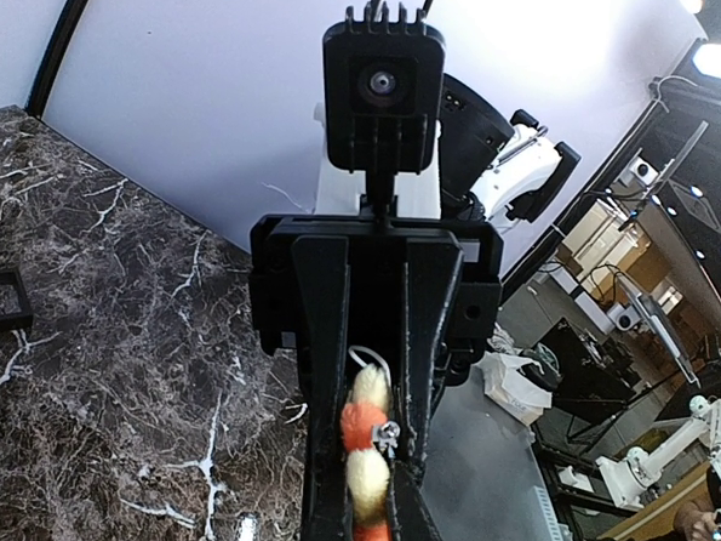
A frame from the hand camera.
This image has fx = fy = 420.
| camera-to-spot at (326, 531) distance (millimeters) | 65 |
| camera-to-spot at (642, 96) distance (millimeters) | 636 |
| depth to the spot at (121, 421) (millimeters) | 341 |
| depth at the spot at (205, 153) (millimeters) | 681 |
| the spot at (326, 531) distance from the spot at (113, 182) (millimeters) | 699 |
